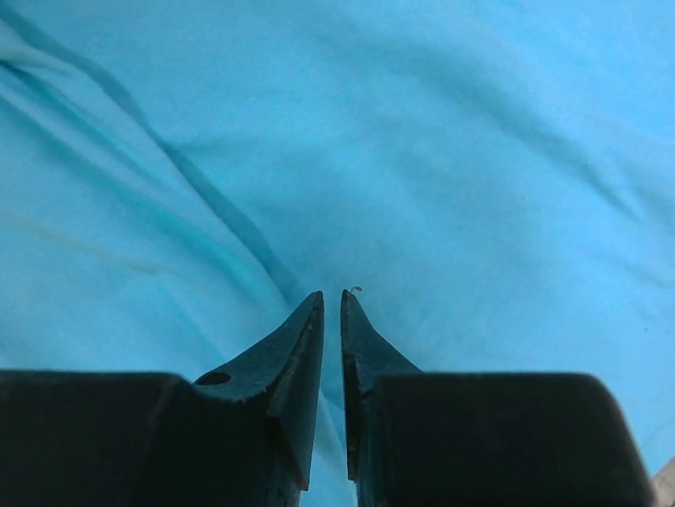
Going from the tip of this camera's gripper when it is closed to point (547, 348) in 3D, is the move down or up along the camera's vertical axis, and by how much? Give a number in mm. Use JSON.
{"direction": "down", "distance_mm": 32}

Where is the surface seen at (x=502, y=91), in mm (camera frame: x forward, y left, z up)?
(170, -64, 66)

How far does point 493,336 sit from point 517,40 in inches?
5.18

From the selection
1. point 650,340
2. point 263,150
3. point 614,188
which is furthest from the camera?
point 650,340

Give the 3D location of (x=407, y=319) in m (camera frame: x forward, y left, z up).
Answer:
(0.186, -0.028, -0.031)

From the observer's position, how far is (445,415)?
3.2 centimetres

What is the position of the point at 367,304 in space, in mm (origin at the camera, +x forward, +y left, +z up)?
(179, -9, -23)

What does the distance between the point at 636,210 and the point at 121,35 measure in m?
0.234

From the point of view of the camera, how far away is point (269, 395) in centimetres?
6.4

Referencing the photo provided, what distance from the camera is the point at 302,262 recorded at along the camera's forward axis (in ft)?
0.542

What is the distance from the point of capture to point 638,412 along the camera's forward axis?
0.813ft

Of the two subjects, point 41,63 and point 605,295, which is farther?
point 605,295

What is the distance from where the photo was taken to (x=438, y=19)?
0.155 metres

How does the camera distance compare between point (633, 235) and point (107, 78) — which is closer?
point (107, 78)

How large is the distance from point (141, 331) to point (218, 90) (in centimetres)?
9.2

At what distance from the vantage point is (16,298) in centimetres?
14.0

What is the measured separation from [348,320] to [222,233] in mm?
66

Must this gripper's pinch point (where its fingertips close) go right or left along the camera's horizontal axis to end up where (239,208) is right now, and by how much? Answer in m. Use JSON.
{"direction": "left", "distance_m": 0.034}

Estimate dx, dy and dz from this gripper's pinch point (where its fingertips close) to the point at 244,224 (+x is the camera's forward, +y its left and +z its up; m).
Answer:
(0.006, 0.033, 0.028)

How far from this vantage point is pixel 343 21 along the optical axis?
0.146 m

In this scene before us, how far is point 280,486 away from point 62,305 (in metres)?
0.115

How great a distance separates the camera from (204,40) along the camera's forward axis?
0.136 metres

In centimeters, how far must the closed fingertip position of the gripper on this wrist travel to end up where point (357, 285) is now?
2.8

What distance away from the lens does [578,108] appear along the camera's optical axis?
0.181 metres

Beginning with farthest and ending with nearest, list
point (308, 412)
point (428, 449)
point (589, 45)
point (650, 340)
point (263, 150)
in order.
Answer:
point (650, 340)
point (589, 45)
point (263, 150)
point (308, 412)
point (428, 449)

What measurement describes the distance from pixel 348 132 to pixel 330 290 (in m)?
0.063

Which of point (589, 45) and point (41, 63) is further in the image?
point (589, 45)
